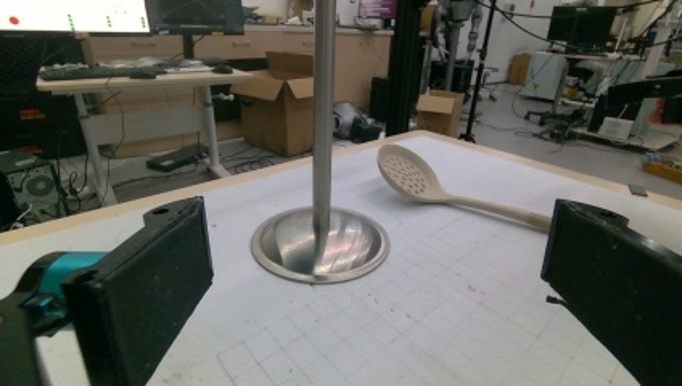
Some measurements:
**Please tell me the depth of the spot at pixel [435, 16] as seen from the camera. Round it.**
Around 3.28 m.

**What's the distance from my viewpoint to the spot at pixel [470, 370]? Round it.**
About 0.25 m.

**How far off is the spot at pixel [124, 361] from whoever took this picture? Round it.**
Maybe 0.06 m.

